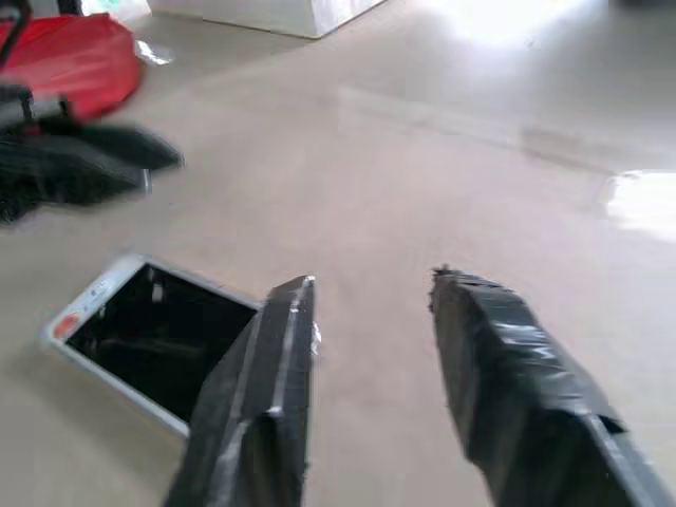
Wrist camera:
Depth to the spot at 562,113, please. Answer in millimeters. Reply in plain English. The distance from the camera to the spot at 562,113 is 241 millimeters.
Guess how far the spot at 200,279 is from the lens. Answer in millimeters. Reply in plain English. The estimated depth of the spot at 200,279 from the camera is 204 millimeters.
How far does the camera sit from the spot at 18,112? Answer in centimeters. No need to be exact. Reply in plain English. The camera is separated from the spot at 18,112 by 19 centimeters.
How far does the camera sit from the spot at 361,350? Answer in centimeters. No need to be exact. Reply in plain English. The spot at 361,350 has a depth from the camera of 16 centimeters.
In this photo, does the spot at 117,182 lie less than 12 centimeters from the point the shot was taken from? no
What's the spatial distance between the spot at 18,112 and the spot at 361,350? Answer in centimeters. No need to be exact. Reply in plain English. Straight-line distance, the spot at 18,112 to the spot at 361,350: 19 centimeters.
